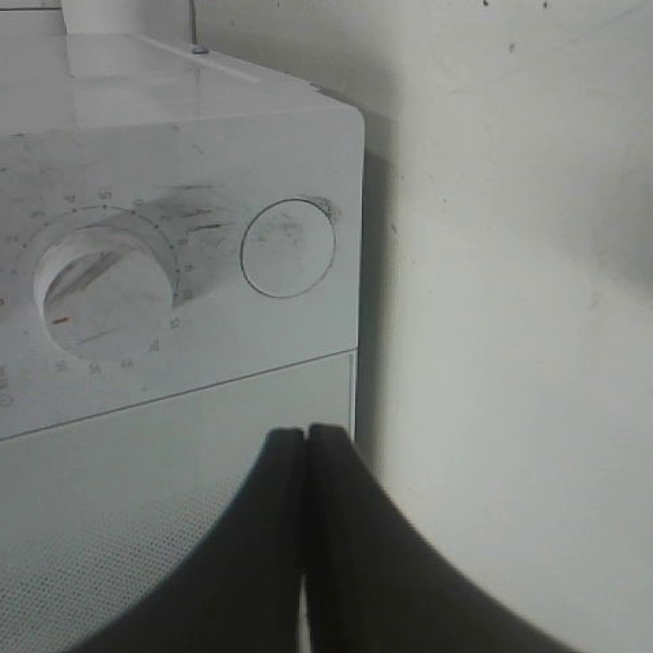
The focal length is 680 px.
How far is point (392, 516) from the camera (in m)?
0.087
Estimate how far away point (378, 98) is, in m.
0.252
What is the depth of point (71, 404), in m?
0.221
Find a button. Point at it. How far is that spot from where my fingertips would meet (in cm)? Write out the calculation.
Where the fingertips would meet: at (304, 477), depth: about 12.0 cm
Button: at (287, 248), depth: about 23.3 cm
Forward = object depth - fingertip depth = 23.3 - 12.0 = 11.3 cm
Right of the fingertips: about -0.6 cm
Down from the fingertips: about -4.9 cm
Total distance = sqrt(forward^2 + right^2 + down^2) = sqrt(11.3^2 + (-0.6)^2 + (-4.9)^2) = 12.3 cm
